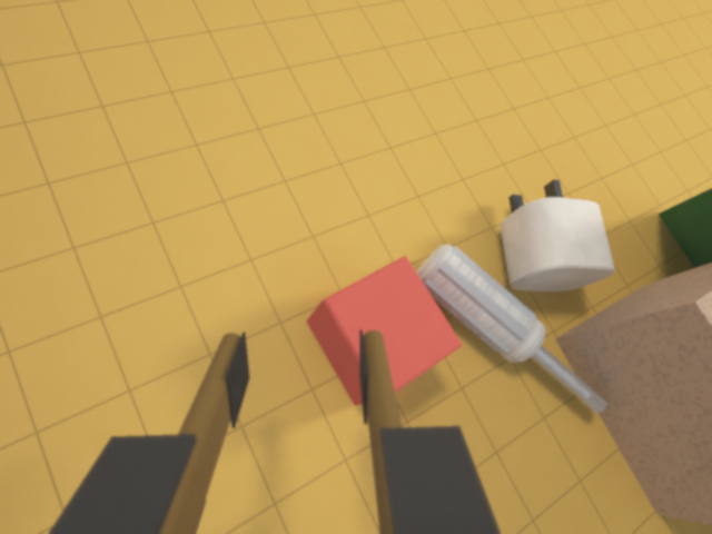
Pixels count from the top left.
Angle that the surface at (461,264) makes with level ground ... 8 deg
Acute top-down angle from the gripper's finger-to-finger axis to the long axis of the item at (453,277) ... 40 deg
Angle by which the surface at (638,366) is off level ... 90 deg
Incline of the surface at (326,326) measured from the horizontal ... 90 deg
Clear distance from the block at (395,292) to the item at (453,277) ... 14mm
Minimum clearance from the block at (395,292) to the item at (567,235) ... 62mm
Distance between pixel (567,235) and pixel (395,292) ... 96mm
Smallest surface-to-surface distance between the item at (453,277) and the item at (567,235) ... 10mm
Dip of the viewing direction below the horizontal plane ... 65 deg
